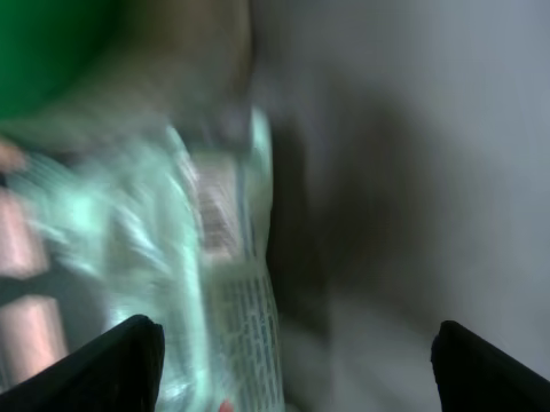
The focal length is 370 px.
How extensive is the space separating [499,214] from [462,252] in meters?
0.018

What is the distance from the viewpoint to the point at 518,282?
127mm

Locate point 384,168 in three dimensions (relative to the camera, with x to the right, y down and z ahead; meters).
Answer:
(0.040, -0.013, 0.132)

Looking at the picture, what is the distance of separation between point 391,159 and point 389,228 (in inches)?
0.99

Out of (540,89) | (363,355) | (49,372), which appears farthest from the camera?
(363,355)

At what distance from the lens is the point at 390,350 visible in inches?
5.46

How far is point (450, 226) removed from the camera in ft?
0.426

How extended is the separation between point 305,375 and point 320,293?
3.4cm

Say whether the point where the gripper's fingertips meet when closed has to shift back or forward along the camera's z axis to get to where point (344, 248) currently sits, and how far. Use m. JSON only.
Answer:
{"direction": "forward", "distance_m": 0.044}

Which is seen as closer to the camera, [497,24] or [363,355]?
[497,24]

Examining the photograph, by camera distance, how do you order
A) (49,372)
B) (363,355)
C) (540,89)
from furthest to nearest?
(363,355) > (540,89) > (49,372)

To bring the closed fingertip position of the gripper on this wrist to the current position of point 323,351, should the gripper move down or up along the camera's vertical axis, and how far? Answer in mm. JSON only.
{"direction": "down", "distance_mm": 23}

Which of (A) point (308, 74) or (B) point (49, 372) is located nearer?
(B) point (49, 372)

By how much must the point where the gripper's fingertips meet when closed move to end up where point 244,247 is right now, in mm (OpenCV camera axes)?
(-14, -21, 23)

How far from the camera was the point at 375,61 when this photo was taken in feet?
0.423

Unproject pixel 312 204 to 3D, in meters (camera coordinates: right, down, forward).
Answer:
(0.014, -0.001, 0.139)

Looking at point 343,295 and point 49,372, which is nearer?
point 49,372

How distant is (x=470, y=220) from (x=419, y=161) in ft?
0.090

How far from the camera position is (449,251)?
131mm

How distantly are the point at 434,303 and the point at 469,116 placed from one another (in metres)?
0.068

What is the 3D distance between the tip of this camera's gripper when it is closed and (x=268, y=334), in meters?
0.029

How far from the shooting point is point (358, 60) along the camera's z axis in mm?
130

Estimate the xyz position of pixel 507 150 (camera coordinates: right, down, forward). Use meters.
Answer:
(0.079, -0.019, 0.123)

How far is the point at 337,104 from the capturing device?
133 mm

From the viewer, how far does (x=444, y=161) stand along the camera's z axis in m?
0.128

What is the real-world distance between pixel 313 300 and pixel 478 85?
9.7 centimetres

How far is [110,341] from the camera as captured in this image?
7.9cm
